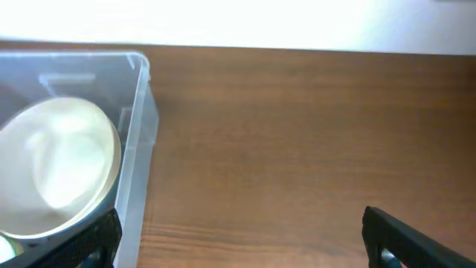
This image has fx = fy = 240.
Q: how far ahead of the gripper tips is the cream bowl at x=55, y=161 along its axis
A: Close to 26.8 cm.
Q: Measure the sideways offset of the cream bowl at x=55, y=161 from the jaws.
A: Best guess: 30.1 cm left.
